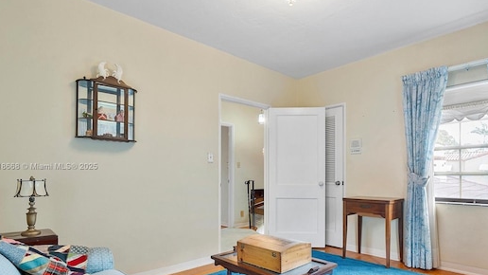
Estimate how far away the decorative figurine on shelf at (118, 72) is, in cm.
268.9
